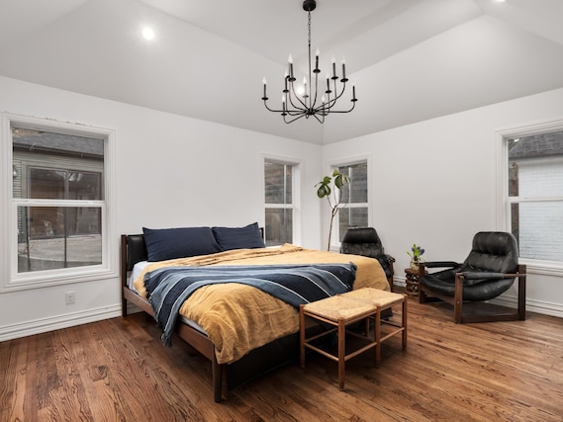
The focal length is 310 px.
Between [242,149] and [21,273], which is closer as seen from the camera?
[21,273]

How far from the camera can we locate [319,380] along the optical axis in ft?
7.03

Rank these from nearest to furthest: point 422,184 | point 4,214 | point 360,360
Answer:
point 360,360 < point 4,214 < point 422,184

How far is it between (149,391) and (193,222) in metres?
2.40

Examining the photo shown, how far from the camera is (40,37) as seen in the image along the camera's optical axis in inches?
110

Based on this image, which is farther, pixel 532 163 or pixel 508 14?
pixel 532 163

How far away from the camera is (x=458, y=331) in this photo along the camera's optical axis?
9.79ft

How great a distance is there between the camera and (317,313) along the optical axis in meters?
2.19

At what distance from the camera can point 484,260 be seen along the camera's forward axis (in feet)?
11.8

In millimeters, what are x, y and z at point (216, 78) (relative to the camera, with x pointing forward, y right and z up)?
(3808, -802, 1632)

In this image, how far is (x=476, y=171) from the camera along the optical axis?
3928mm

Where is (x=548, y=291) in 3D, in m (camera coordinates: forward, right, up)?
(3.41, 3.00, -0.90)

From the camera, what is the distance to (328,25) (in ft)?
10.1

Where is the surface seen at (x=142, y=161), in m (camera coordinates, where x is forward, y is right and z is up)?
(3.75, -1.67, 0.60)

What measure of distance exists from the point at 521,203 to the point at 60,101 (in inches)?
210

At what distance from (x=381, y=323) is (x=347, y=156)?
123 inches

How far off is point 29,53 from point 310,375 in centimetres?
369

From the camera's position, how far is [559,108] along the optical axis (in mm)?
3303

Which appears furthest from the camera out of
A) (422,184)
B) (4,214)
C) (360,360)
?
(422,184)

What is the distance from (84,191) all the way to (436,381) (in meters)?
3.87

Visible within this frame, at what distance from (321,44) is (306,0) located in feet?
2.77

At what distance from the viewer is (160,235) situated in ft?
11.6
